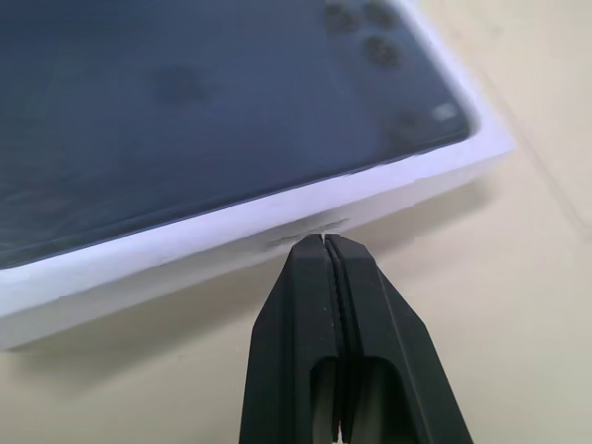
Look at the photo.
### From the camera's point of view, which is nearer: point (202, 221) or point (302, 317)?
point (302, 317)

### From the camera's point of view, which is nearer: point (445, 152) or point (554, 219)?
point (445, 152)

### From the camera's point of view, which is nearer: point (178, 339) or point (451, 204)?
point (178, 339)

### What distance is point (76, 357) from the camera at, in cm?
9.9

